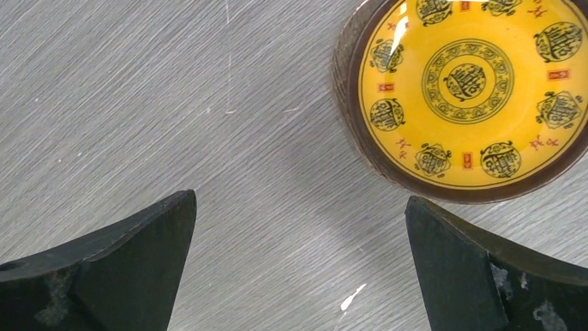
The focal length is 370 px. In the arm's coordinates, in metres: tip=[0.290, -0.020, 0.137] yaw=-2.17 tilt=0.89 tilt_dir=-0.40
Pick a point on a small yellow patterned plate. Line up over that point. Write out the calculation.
Small yellow patterned plate: pixel (475, 79)
Spot straight below the gripper: (341, 182)
Gap right in the picture ≈ 0.088 m
Gap up in the picture ≈ 0.068 m
Picture right, in the arm's axes = (cos(yaw), sin(yaw)) = (cos(-2.17), sin(-2.17)) = (-0.564, -0.826)
Picture up, in the arm's axes = (-sin(yaw), cos(yaw)) = (0.826, -0.564)
Move = gap right * picture right + gap up * picture up = 0.088 * (-0.564, -0.826) + 0.068 * (0.826, -0.564) = (0.007, -0.111) m
New position = tip + move = (0.290, -0.020) + (0.007, -0.111) = (0.297, -0.131) m
Length of the move = sqrt(0.007^2 + (-0.111)^2) = 0.111 m
Already lined up (within 0.02 m)? 0.111 >= 0.02, so no
